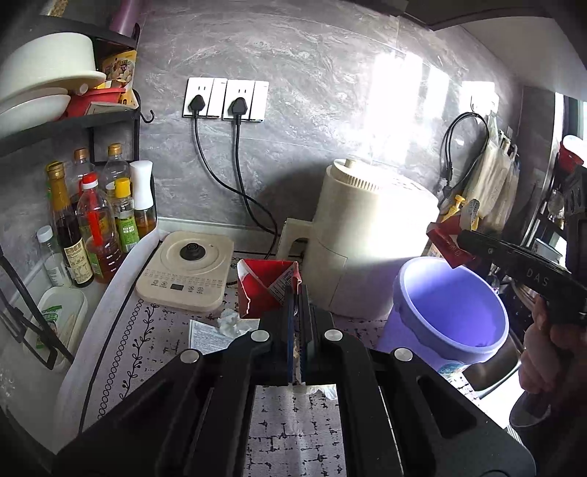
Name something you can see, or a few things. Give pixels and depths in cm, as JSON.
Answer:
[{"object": "tabletop", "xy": [290, 414], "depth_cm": 22.7}]

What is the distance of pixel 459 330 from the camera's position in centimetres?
28.6

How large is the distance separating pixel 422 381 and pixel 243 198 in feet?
1.632

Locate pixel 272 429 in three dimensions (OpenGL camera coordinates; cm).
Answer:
(-2.5, -24.3, -20.5)

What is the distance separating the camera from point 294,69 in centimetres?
37.3

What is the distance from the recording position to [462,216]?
16.7cm

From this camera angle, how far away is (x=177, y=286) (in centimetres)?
35.8

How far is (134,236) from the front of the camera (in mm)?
396

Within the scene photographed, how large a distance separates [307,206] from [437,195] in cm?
38.3

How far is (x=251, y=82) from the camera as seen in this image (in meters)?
0.372

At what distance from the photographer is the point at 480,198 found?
47.7 centimetres

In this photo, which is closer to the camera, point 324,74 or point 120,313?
point 120,313

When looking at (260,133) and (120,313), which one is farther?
(260,133)

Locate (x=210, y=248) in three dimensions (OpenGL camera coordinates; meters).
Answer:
(-0.182, -0.030, -0.476)

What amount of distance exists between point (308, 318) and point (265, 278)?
0.044 meters

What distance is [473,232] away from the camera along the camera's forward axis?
158 millimetres

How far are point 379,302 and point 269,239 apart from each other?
0.972 feet

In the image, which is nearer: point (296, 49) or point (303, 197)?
point (296, 49)
